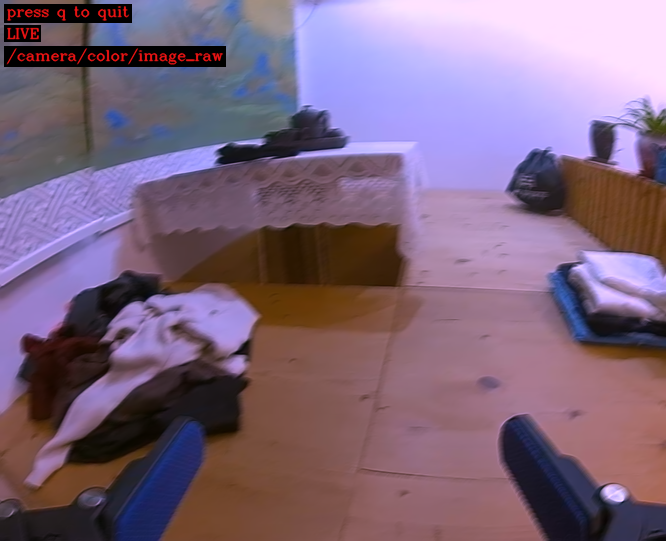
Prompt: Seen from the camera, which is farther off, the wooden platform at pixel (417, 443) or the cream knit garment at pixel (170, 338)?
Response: cream knit garment

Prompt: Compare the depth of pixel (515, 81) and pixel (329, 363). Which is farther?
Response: pixel (515, 81)

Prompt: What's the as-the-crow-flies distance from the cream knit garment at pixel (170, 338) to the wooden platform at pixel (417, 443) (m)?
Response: 0.39

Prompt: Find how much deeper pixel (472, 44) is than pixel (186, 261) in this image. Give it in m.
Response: 0.54

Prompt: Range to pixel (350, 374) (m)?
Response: 0.53

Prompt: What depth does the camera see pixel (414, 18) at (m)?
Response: 1.70

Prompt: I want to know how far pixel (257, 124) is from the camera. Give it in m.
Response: 1.54

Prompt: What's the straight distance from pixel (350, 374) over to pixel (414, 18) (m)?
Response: 2.07

